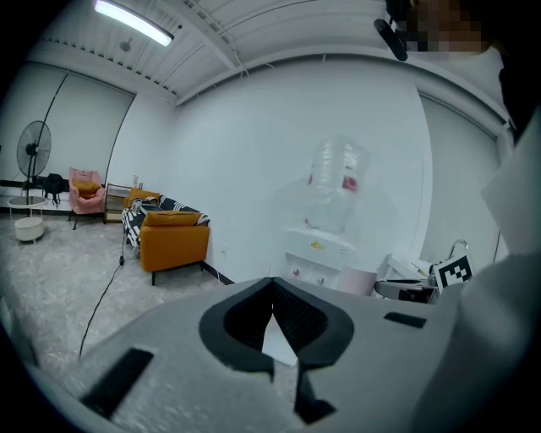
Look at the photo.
From the look of it, the spot at column 250, row 146 is 113.4 cm from the camera.
The 3D distance between the cup at column 358, row 281 and the spot at column 230, row 180 comes to 126.2 cm.
In camera coordinates, the cup at column 358, row 281 has a depth of 20.9 cm.
The distance between the lens and the spot at column 230, row 180 is 122.0 cm.
Checking the spot at column 246, row 276 against the spot at column 314, row 142, the one with less depth is the spot at column 314, row 142.
